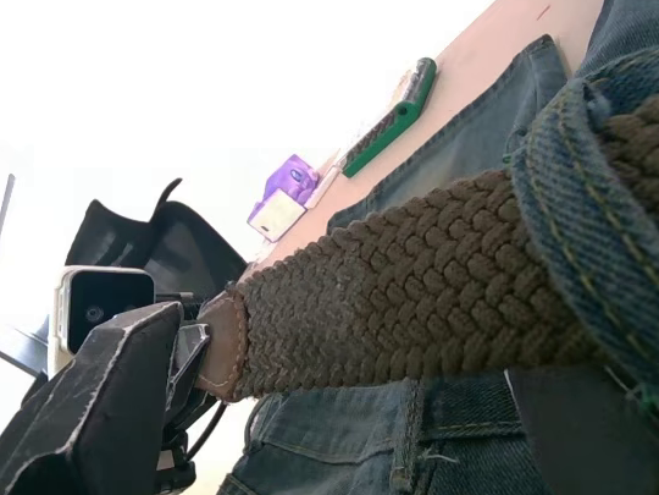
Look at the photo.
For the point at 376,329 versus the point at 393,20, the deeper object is the point at 393,20.
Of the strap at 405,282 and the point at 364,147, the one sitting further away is the point at 364,147.
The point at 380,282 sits 7.9 centimeters from the camera.
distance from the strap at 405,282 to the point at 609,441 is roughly 3.6 centimeters
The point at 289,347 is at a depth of 9.7 centimeters.
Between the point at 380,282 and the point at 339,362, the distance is 1.7 centimeters.
